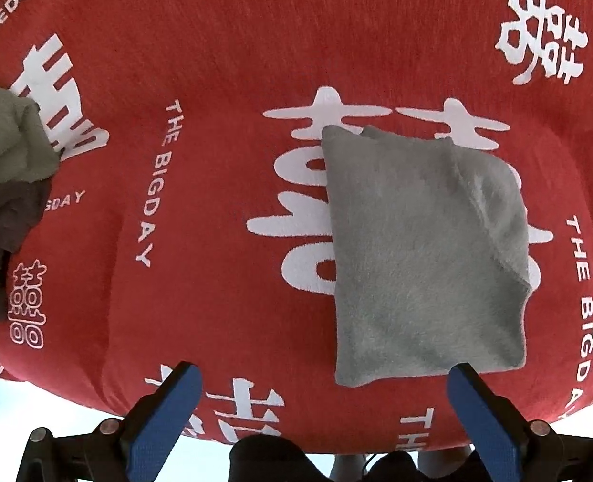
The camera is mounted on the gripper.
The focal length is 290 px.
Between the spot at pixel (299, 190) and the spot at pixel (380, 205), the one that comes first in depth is the spot at pixel (380, 205).
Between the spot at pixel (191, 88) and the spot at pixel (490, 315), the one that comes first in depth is the spot at pixel (490, 315).
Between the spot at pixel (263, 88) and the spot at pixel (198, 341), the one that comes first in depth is the spot at pixel (198, 341).
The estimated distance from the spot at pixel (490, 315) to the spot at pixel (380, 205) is 6 inches.
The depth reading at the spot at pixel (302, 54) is 13 inches.
